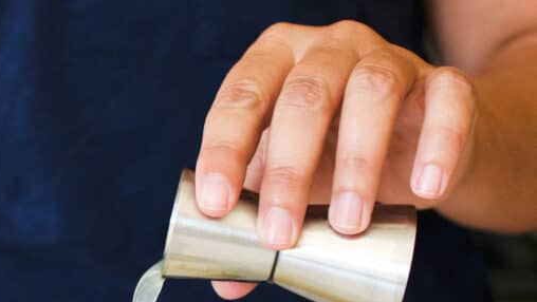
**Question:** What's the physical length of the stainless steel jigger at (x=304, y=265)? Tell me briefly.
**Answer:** About 8.0 cm, I think.

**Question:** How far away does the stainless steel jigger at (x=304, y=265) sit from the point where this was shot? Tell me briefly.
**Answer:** I'd say 66.2 cm.

